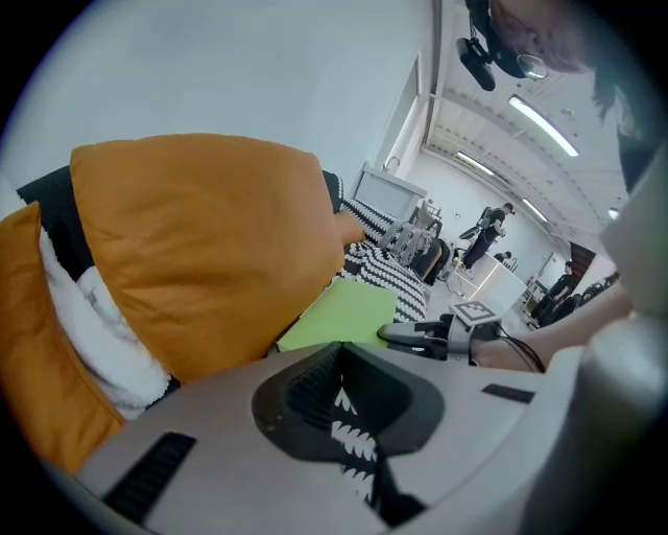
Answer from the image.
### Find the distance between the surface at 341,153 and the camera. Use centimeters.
roughly 74 cm

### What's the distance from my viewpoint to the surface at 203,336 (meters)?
roughly 0.16 m

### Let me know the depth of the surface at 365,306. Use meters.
roughly 0.30 m

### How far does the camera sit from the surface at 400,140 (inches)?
roughly 91 in

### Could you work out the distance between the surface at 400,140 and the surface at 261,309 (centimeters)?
roughly 342 cm

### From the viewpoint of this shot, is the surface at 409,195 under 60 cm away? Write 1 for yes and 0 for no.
0

